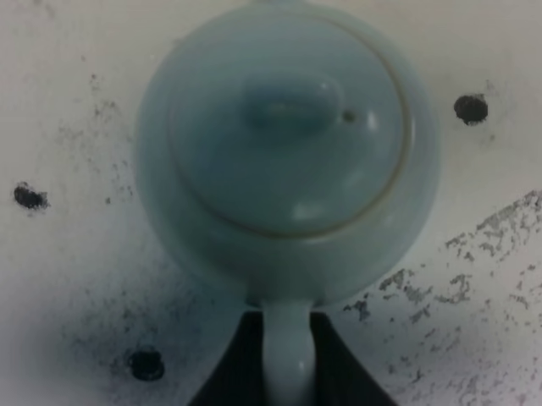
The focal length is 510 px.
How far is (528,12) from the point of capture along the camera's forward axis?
6.82 inches

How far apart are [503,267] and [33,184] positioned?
0.156 meters

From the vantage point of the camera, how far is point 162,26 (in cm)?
16.9

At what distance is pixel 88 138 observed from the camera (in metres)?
0.169

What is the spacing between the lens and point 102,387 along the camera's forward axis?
16.9 centimetres

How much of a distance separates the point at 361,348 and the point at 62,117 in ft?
0.405

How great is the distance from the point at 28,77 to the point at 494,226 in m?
0.160

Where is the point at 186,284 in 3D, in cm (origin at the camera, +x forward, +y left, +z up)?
(16.9, 2.8, -2.7)

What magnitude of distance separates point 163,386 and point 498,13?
166 millimetres

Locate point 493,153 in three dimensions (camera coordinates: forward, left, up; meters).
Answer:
(0.171, -0.073, 0.016)

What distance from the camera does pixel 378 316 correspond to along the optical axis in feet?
0.558

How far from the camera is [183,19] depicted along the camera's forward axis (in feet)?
0.554

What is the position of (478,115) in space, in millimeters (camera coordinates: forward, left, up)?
(171, -68, 29)

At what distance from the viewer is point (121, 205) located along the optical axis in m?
0.169

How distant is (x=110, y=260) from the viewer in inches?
6.65

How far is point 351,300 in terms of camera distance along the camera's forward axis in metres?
0.170

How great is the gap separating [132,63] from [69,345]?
0.094m

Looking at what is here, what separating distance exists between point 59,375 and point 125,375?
22 millimetres
